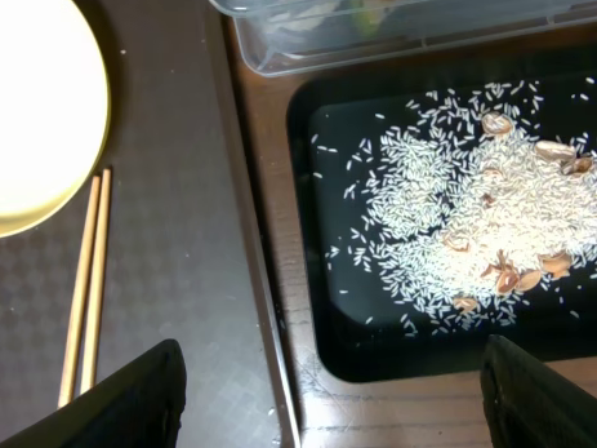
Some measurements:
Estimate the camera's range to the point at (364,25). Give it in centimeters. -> 25.8
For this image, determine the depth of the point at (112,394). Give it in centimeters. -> 7.0
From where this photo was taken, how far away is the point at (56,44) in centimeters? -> 28.8
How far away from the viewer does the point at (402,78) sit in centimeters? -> 27.2
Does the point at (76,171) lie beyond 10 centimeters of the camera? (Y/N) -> Y
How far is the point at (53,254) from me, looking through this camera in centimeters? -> 30.7
